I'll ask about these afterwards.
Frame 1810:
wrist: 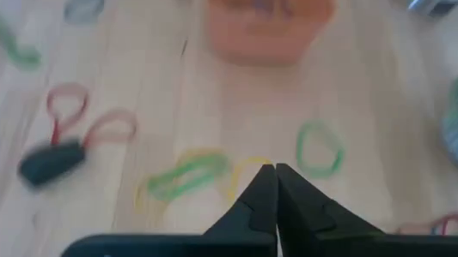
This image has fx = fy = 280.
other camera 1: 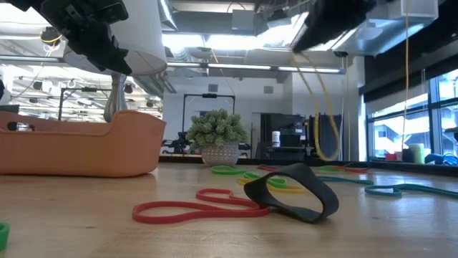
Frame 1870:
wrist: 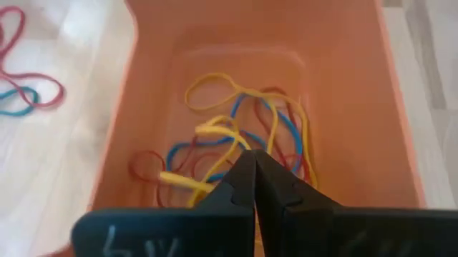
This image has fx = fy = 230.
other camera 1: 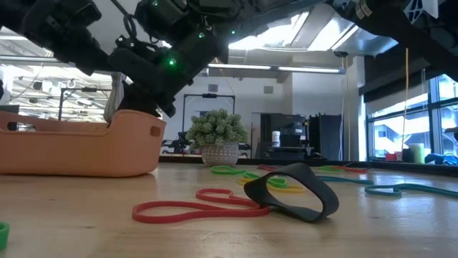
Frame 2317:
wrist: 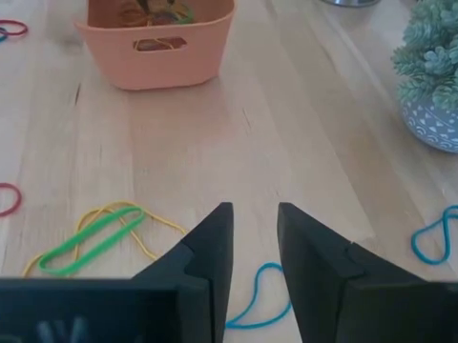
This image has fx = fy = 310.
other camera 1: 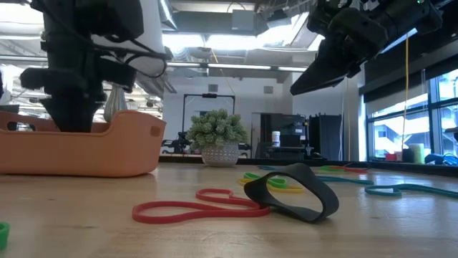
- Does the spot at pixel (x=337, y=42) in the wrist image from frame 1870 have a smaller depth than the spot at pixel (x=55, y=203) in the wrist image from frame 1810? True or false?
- true
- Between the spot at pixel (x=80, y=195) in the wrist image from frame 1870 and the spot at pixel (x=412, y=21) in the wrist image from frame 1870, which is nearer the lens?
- the spot at pixel (x=80, y=195) in the wrist image from frame 1870
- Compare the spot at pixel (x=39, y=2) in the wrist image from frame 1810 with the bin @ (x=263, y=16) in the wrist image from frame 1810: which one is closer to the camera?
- the bin @ (x=263, y=16) in the wrist image from frame 1810
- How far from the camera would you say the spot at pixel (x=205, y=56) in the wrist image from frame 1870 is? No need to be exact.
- roughly 0.20 metres
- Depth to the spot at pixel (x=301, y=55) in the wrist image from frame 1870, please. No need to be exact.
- roughly 0.20 metres
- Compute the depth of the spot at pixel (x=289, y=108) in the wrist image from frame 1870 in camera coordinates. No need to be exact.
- roughly 0.18 metres
